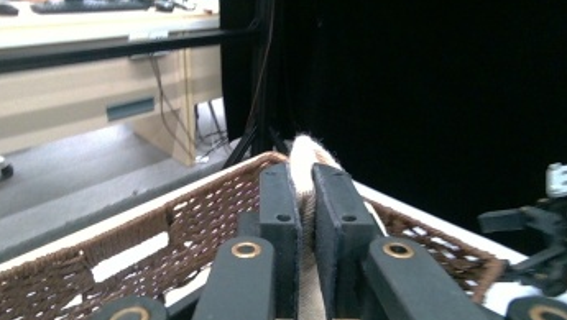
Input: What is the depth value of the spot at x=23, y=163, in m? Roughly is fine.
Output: 1.75 metres
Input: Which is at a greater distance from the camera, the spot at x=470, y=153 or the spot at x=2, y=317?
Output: The spot at x=470, y=153
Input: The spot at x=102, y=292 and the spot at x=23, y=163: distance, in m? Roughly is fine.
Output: 1.86 metres
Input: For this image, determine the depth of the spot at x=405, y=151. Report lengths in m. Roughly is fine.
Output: 1.36 metres
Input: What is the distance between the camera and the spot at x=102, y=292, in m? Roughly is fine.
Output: 0.31 metres
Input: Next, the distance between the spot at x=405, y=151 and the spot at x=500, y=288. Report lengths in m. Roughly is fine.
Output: 0.98 metres
